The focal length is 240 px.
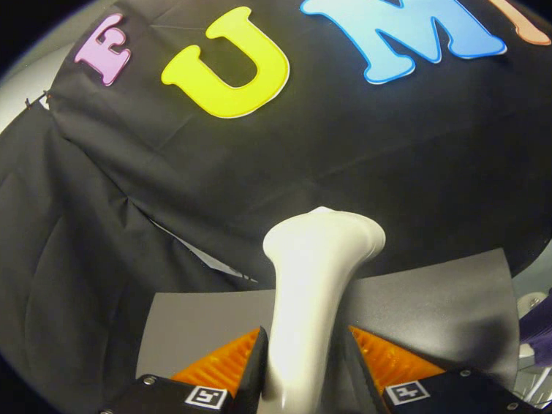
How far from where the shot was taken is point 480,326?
8.7 centimetres

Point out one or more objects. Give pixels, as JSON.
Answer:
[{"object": "white garment steamer", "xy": [305, 324]}]

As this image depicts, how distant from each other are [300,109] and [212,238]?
0.560 m

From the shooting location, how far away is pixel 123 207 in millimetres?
762

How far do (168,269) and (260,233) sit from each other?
1.262 feet

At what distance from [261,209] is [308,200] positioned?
14.9 centimetres

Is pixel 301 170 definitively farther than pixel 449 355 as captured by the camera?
Yes

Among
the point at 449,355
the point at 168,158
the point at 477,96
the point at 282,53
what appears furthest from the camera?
the point at 168,158

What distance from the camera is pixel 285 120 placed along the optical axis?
53.5 cm

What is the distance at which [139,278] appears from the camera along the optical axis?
2.461ft

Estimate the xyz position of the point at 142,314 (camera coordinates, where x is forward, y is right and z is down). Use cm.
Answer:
(72.6, -52.5, 44.4)

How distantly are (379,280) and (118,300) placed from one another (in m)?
0.907

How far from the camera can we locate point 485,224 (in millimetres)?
456

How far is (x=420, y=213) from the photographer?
514mm

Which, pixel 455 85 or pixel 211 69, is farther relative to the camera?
pixel 211 69

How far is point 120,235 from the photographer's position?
739 mm

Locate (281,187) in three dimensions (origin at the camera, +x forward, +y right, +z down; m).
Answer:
(0.634, 0.013, -0.059)

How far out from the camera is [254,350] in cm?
10.2
